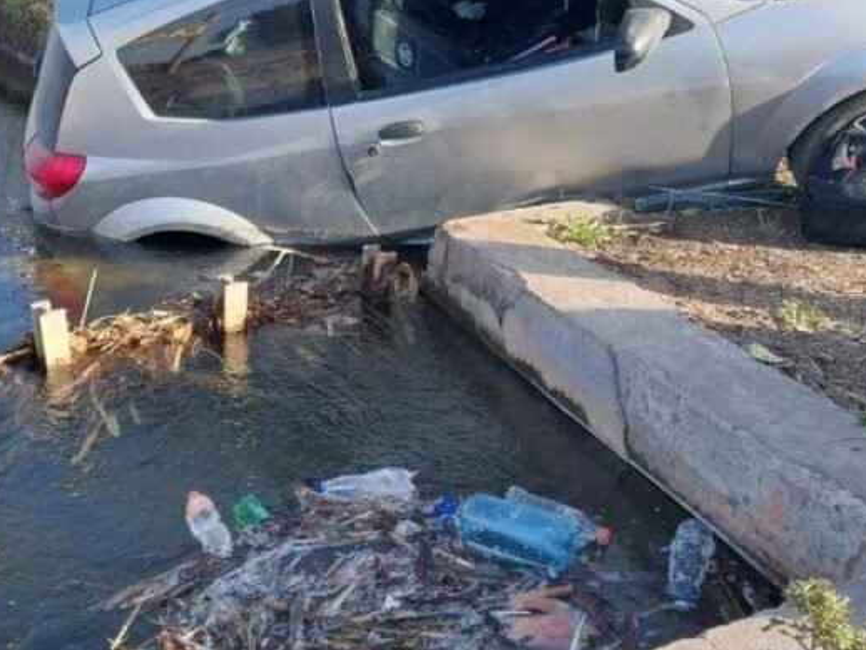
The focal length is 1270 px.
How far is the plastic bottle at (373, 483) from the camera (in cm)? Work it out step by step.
Opposite edges: (319, 484), (416, 485)
Actual span ≈ 34.4 cm
Apparent span = sqrt((416 - 319)^2 + (485 - 484)^2) = 97 px
Distance from the camera = focal length * actual span / apparent span = 1270 * 34.4 / 97 = 450.4 cm
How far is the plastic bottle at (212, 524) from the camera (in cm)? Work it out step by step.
Opposite edges: (188, 493), (225, 558)
Actual span ≈ 25.4 cm
Apparent span = sqrt((225 - 188)^2 + (558 - 493)^2) = 75 px
Distance from the camera = focal length * actual span / apparent span = 1270 * 25.4 / 75 = 430.1 cm
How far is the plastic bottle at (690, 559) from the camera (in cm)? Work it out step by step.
Opposite edges: (698, 521), (678, 609)
Actual span ≈ 28.8 cm
Apparent span = sqrt((698 - 678)^2 + (609 - 521)^2) = 90 px
Distance from the camera = focal length * actual span / apparent span = 1270 * 28.8 / 90 = 406.4 cm
